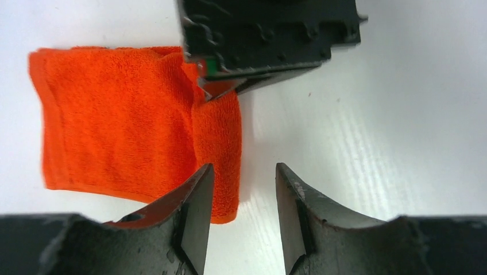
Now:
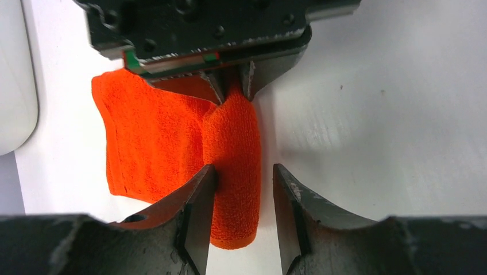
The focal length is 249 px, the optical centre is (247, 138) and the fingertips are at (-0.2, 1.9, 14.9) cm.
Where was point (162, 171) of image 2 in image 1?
[129, 160]
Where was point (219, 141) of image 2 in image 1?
[216, 130]
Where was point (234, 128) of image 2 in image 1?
[229, 119]
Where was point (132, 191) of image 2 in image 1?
[82, 183]
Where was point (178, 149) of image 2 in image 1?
[153, 138]
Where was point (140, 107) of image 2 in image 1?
[104, 93]
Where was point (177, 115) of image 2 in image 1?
[156, 104]
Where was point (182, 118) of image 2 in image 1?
[162, 108]
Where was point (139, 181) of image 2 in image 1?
[95, 172]
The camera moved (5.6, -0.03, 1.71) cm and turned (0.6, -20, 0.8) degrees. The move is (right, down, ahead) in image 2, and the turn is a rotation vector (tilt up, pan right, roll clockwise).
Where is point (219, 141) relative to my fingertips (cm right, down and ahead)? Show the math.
Match in image 1: (216, 130)
Lens distortion: small
With the camera's turn undone = (216, 130) rotated by (-0.6, 20, -0.8) degrees = (304, 132)
Disparity in x = 304 − 219 = 85 px
Pixels from centre = 304 − 247 = 57 px
Depth = (focal length × move right − pixels from centre × move ahead) / disparity = (249 × 5.6 − 57 × 1.71) / 85 = (1394.4 − 97.47) / 85 = 1296.93 / 85 = 15.3 cm
Right of the camera = (x − centre x) × depth / focal length = (219 − 247) × 15.3 / 249 = -1.7 cm
Down from the camera = (y − centre y) × depth / focal length = (141 − 138) × 15.3 / 249 = 0.2 cm
From the fingertips = (right, down, depth) − fingertips = (-1.7, 0.2, 15.3) − (-0.2, 1.9, 14.9) = (-1.5, -1.7, 0.4) cm
Is that point where the fingertips would close? maybe
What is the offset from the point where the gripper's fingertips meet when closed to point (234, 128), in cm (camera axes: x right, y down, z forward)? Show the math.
Match in image 1: (229, 119)
Lens distortion: small
With the camera's turn undone = (229, 119) rotated by (-0.6, 20, -0.8) degrees = (317, 121)
Disparity in x = 317 − 234 = 83 px
Pixels from centre = 317 − 247 = 70 px
Depth = (focal length × move right − pixels from centre × move ahead) / disparity = (249 × 5.6 − 70 × 1.71) / 83 = (1394.4 − 119.7) / 83 = 1274.7 / 83 = 15.4 cm
Right of the camera = (x − centre x) × depth / focal length = (234 − 247) × 15.4 / 249 = -0.8 cm
Down from the camera = (y − centre y) × depth / focal length = (128 − 138) × 15.4 / 249 = -0.6 cm
From the fingertips = (right, down, depth) − fingertips = (-0.8, -0.6, 15.4) − (-0.2, 1.9, 14.9) = (-0.6, -2.5, 0.5) cm
Is that point where the fingertips would close? no
